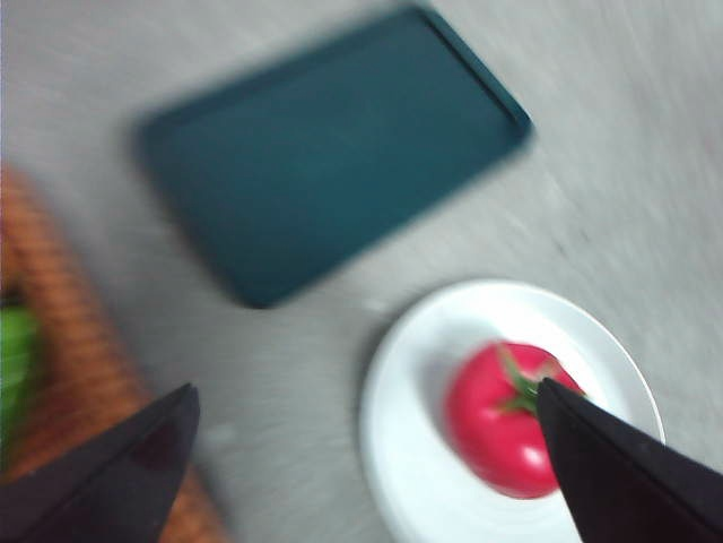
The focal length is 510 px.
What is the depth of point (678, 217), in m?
0.408
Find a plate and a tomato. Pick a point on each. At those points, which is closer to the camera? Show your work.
Plate: pixel (433, 500), depth ≈ 30.2 cm
Tomato: pixel (493, 427), depth ≈ 26.9 cm
Compare the depths: 26.9 < 30.2
Closer to the camera: tomato
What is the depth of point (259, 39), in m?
0.409
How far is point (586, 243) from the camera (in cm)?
38.6
